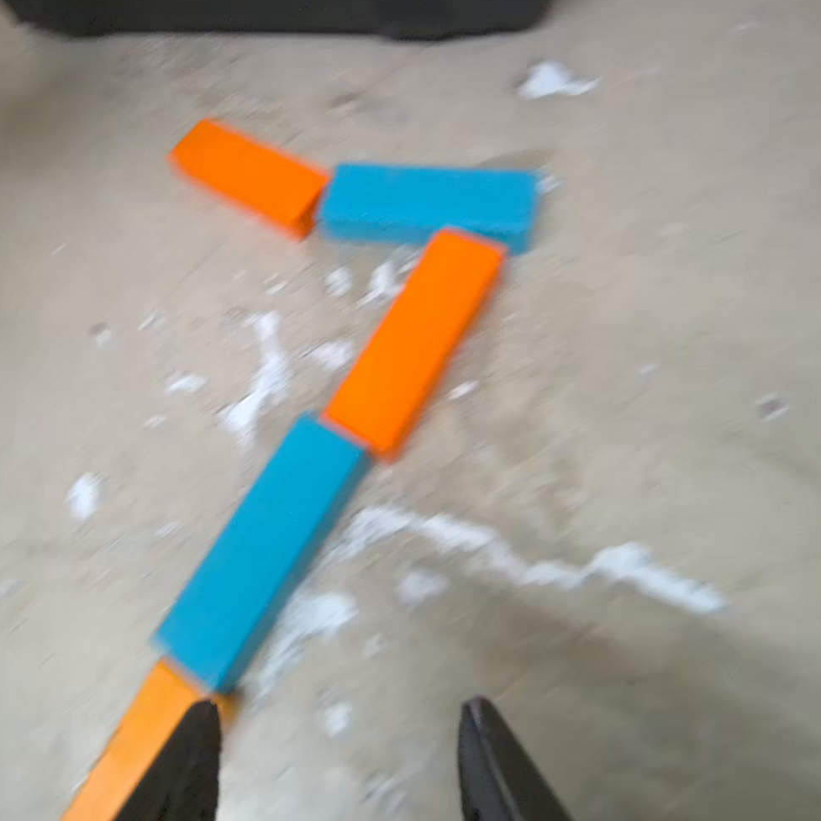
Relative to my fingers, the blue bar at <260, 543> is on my left.
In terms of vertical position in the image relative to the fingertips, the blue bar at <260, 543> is further up.
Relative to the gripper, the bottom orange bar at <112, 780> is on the left.
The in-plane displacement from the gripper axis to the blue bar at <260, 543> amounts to 2.6 centimeters left and 3.7 centimeters down.
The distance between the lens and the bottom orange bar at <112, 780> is 17.7 centimeters.
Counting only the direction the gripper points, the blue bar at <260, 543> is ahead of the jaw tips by 9.2 centimeters.
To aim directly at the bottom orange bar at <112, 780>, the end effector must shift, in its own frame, down.
